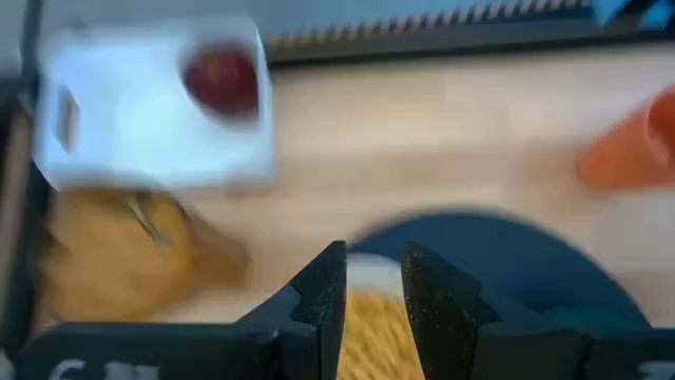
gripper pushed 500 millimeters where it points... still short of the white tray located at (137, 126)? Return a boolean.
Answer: False
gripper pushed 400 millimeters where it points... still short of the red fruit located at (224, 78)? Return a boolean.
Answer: False
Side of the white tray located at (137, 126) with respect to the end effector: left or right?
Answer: Left.
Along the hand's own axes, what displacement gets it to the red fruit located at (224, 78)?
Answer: 116 millimeters left / 48 millimeters up / 227 millimeters forward.
